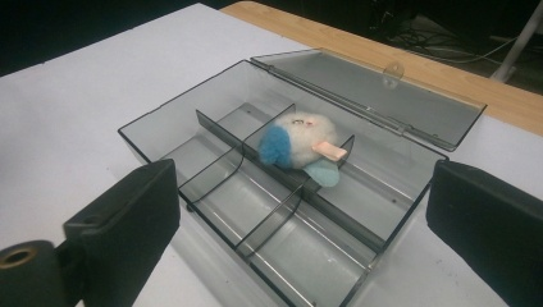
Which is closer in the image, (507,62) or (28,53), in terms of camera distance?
(28,53)

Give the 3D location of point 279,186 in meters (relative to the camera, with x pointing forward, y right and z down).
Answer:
(0.202, 0.006, 0.024)

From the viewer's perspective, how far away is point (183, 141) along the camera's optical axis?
0.246 metres

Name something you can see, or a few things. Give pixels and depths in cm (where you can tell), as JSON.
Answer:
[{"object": "clear divided box", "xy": [159, 124]}, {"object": "plush toy", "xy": [297, 143], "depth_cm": 17.9}]

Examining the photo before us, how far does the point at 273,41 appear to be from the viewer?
1.236 feet

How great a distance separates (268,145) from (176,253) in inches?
3.65

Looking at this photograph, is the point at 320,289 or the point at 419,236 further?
the point at 419,236

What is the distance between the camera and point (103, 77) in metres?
0.338

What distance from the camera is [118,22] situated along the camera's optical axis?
458 mm

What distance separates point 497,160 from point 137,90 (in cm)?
35.2

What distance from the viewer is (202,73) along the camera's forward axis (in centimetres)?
33.1

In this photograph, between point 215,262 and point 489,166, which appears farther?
point 489,166

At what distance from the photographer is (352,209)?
19.3 cm

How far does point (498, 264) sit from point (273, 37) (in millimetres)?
372

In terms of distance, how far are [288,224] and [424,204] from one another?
9.6 cm

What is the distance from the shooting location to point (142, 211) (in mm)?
69

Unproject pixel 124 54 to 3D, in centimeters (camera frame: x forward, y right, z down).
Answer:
(37.7, -19.9, -13.5)

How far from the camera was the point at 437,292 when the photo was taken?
15.6 cm
